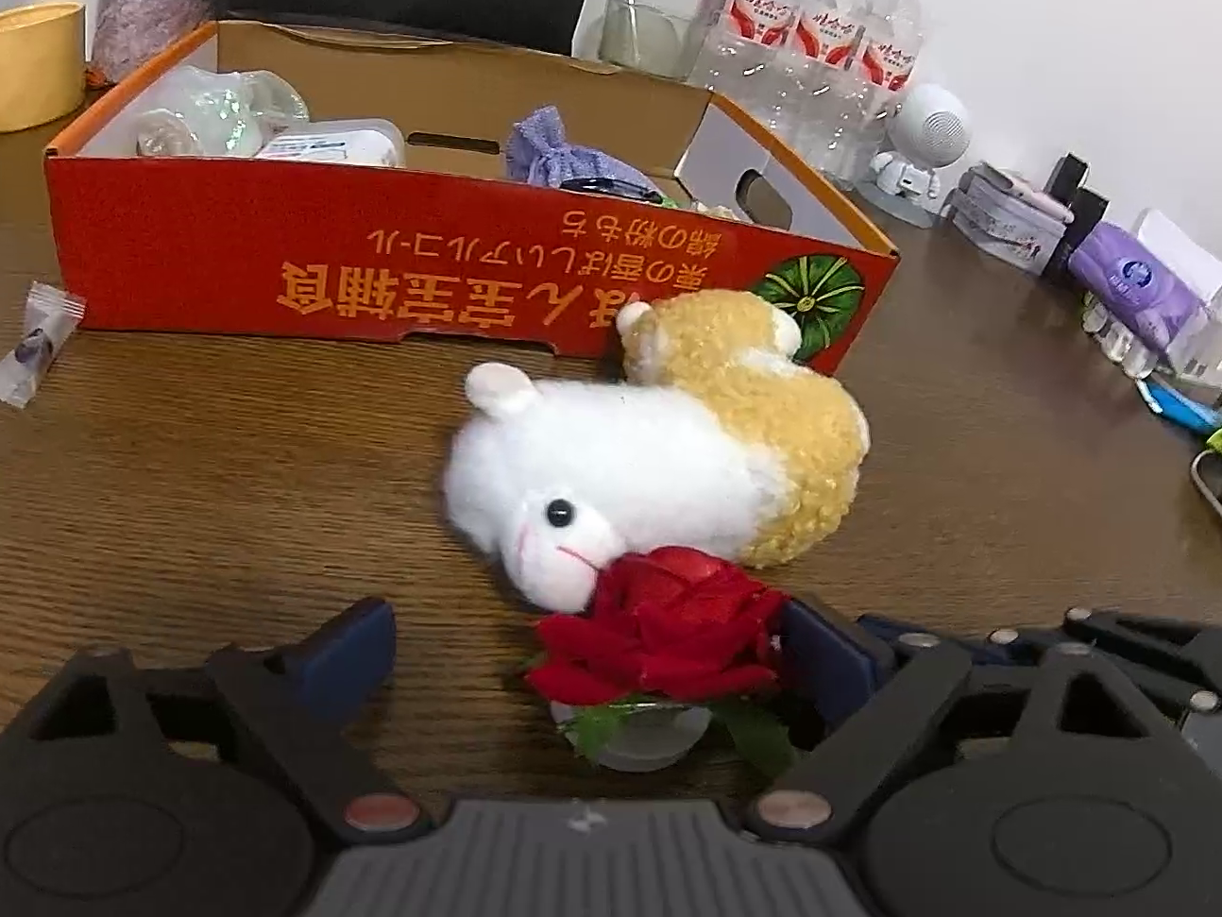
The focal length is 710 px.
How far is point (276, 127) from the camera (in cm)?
26.3
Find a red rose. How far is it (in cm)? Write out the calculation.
Position in the image: (679, 624)
Edges: (536, 629), (774, 621)
Apparent span = √((774 − 536)² + (629 − 621)²) = 238 px
Physical span ≈ 4.9 cm
Distance from the camera = focal length × physical span ÷ apparent span = 710 × 4.9 ÷ 238 = 14.6 cm
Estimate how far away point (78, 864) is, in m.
0.041
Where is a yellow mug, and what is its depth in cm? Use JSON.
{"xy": [39, 58], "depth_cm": 30.6}
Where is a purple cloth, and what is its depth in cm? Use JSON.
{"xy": [537, 155], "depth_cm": 32.1}
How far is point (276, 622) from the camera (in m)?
0.161
